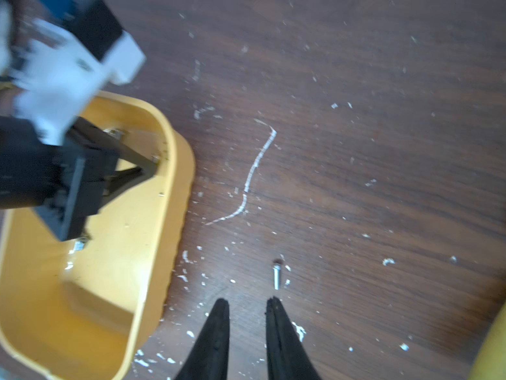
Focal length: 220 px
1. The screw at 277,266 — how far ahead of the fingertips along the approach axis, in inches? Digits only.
4.1
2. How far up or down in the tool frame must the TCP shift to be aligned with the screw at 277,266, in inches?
down by 3.0
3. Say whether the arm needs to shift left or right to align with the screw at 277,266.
right
